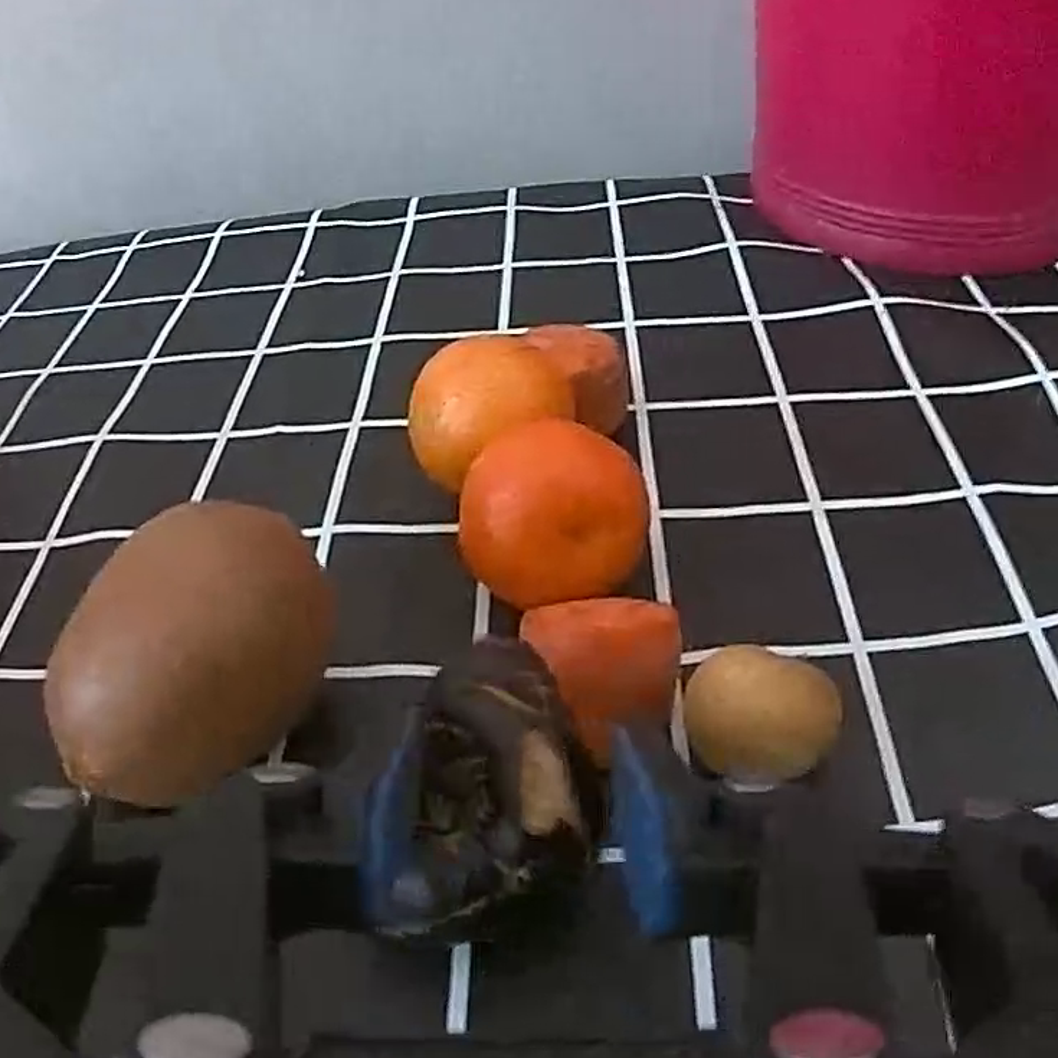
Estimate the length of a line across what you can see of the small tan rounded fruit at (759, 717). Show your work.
Physical size ≈ 2.8 cm
Opposite edges: (681, 692), (836, 742)
Size in pixels = √((836 - 681)² + (742 - 692)²) = 163 px
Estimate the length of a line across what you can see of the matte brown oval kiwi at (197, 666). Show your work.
Physical size ≈ 4.4 cm
Opposite edges: (95, 576), (281, 741)
Size in pixels = √((281 - 95)² + (741 - 576)²) = 249 px
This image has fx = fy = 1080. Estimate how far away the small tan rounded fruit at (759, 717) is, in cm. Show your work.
Depth = focal length × physical size / size in pixels = 1080 × 2.8 / 163 = 18.6 cm
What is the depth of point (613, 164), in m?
0.435
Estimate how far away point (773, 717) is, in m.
0.171
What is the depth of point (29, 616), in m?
0.239
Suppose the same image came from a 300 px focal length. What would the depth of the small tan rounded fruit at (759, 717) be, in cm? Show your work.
Depth = focal length × physical size / size in pixels = 300 × 2.8 / 163 = 5.2 cm
